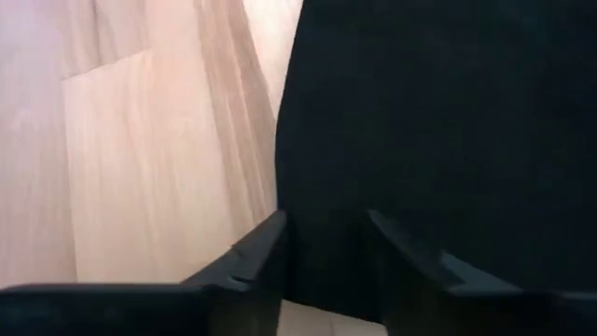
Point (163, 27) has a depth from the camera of fourteen centimetres.
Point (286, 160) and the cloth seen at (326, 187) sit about two centimetres from each other.
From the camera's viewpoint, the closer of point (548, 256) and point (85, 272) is point (548, 256).
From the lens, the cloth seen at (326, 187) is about eleven centimetres away.
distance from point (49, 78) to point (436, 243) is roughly eighteen centimetres
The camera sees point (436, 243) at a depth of ten centimetres.
